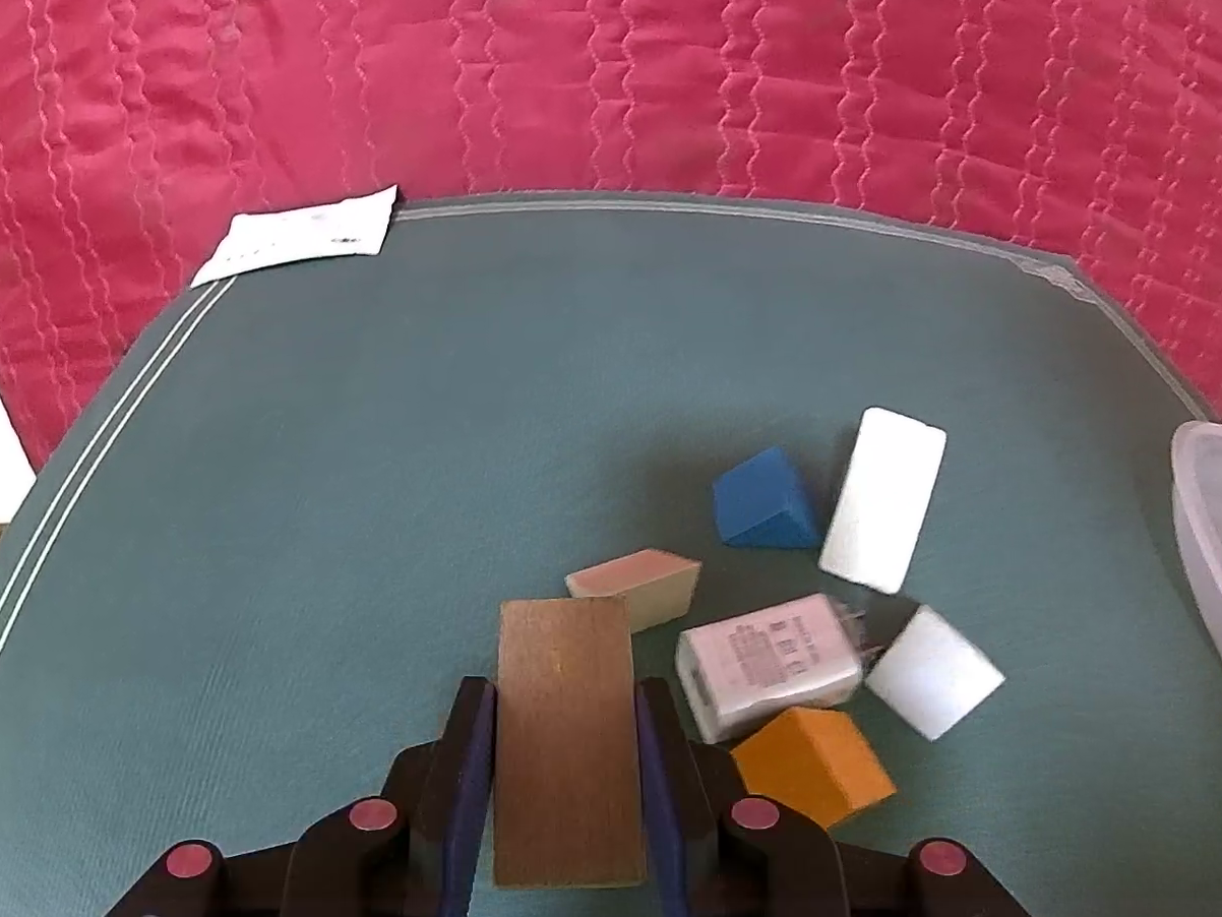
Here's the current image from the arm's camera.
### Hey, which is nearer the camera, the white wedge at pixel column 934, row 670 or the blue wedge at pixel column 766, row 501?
The white wedge.

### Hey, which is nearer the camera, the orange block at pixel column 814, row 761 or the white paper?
The orange block.

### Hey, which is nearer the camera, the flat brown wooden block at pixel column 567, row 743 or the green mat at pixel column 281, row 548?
The flat brown wooden block.

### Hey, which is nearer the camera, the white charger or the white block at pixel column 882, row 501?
The white charger.

